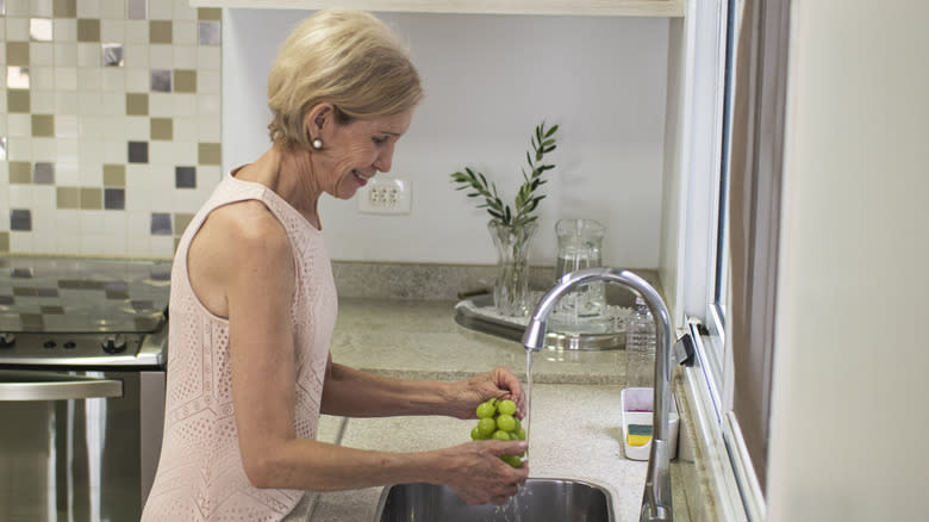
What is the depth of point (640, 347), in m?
1.63
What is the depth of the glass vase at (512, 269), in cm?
223.8
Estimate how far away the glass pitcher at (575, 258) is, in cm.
215.4
